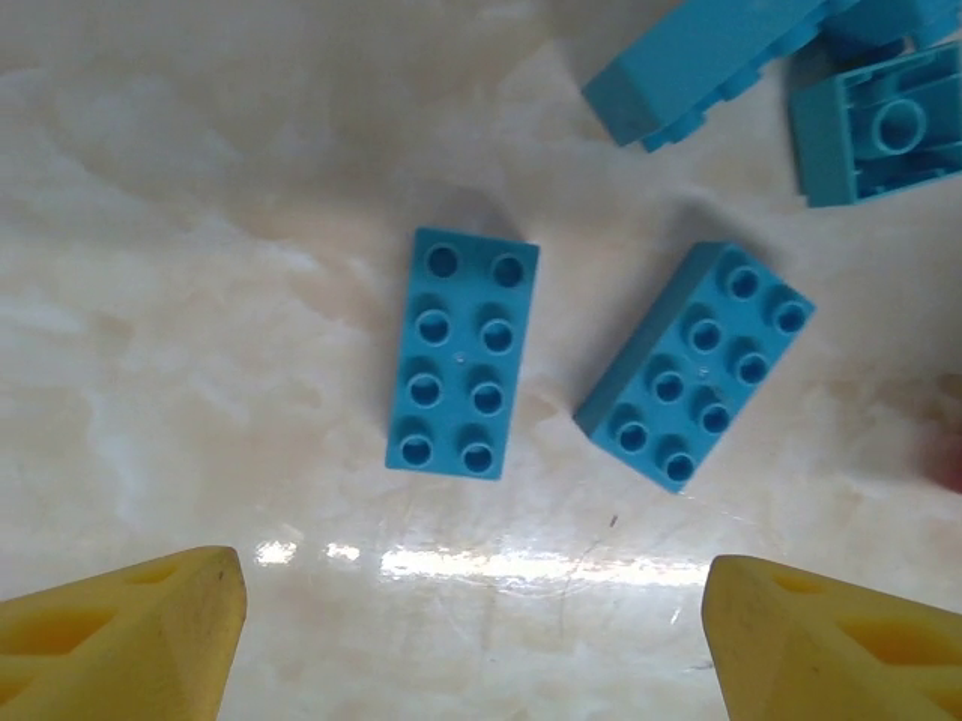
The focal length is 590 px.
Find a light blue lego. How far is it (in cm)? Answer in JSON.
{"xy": [710, 341], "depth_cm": 15.6}
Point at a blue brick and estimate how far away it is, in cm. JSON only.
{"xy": [877, 128], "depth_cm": 14.5}
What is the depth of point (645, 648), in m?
0.196
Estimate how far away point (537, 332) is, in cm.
17.2
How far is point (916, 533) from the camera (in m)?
0.195
